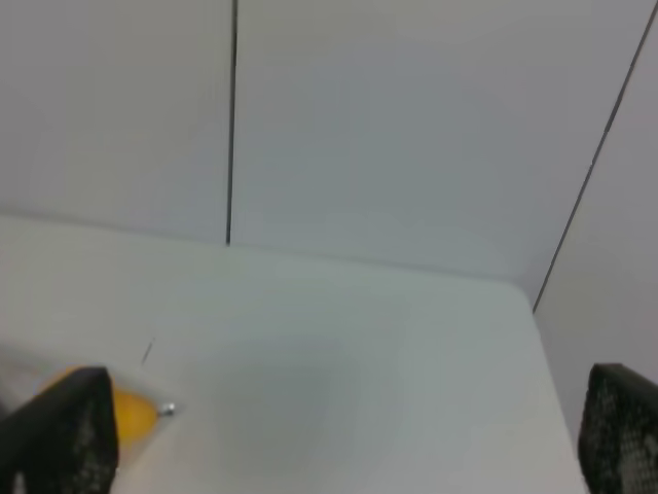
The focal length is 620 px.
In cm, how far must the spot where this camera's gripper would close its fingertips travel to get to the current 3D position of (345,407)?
49.1

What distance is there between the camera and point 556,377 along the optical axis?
2.717 ft

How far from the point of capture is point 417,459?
1.828 feet

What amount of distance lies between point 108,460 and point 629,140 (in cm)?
65.9

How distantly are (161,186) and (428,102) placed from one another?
32.8 centimetres

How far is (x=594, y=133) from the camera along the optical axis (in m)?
0.654

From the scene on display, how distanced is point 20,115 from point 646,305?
0.759 meters

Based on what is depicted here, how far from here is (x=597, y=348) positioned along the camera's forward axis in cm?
78.6

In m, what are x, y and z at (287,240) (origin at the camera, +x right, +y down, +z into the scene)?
(-0.050, -0.013, 0.774)

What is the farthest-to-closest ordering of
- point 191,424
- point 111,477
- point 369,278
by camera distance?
1. point 369,278
2. point 191,424
3. point 111,477

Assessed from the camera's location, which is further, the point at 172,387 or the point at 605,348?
the point at 605,348

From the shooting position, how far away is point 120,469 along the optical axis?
52.2cm

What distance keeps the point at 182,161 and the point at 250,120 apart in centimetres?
10.0

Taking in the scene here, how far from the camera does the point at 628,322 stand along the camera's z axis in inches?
29.81

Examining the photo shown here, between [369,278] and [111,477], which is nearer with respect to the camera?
[111,477]

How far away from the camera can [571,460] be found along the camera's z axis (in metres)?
0.573

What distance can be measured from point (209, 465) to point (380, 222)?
1.139 feet

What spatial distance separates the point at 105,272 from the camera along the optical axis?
2.360 ft

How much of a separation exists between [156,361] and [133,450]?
0.102 m

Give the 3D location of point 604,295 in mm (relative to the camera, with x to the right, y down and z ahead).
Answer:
(332, 54, 749)

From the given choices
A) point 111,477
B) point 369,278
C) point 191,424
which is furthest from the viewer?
point 369,278

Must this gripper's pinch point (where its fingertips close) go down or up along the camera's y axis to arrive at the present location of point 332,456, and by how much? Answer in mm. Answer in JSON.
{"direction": "down", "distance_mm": 151}

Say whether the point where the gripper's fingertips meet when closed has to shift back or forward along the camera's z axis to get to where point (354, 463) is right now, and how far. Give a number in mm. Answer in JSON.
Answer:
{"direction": "forward", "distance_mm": 428}

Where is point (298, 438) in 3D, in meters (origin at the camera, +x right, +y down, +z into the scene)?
(-0.026, 0.170, 0.562)

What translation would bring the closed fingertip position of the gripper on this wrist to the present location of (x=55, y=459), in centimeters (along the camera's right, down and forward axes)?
(-4.6, 0.1, -2.3)

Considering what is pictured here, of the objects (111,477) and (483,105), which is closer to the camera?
(111,477)

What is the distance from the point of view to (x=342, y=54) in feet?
2.078
